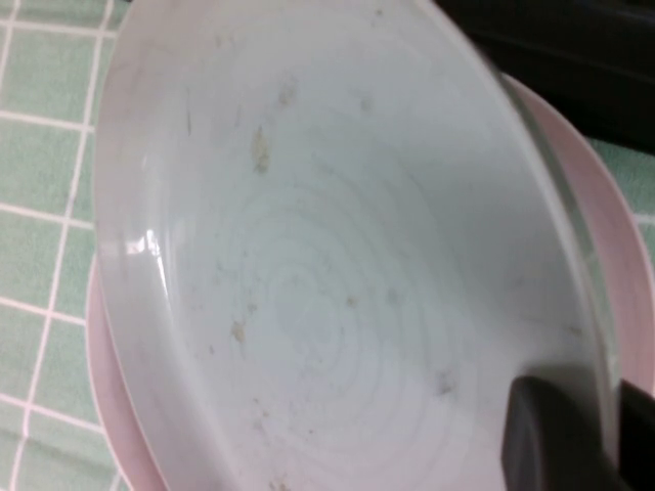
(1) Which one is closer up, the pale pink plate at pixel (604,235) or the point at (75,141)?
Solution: The pale pink plate at pixel (604,235)
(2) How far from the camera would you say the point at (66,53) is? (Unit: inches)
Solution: Roughly 11.3 inches
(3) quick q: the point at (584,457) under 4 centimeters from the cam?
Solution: Nope
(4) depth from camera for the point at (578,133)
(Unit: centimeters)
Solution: Roughly 20.6 centimeters
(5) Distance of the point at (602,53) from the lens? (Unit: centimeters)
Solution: Roughly 21.6 centimeters
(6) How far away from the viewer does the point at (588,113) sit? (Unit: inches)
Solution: Roughly 8.6 inches
